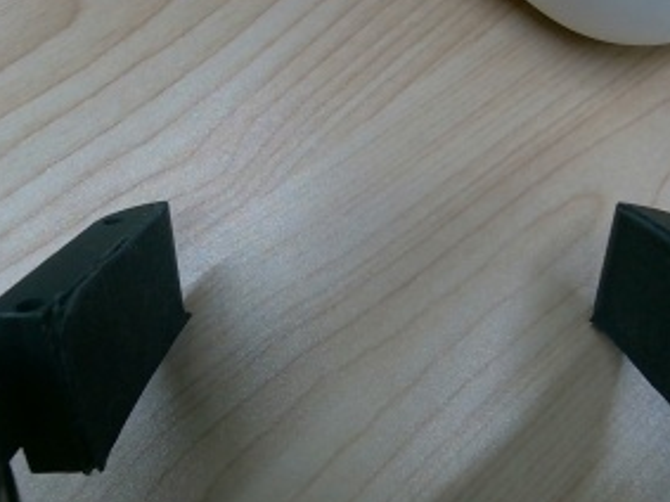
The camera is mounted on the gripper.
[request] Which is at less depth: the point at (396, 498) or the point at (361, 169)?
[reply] the point at (396, 498)
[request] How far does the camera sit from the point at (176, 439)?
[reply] 3.8 inches
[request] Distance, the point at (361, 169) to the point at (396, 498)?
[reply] 2.7 inches
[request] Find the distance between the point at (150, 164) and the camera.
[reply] 4.7 inches
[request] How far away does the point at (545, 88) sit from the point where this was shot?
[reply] 5.0 inches
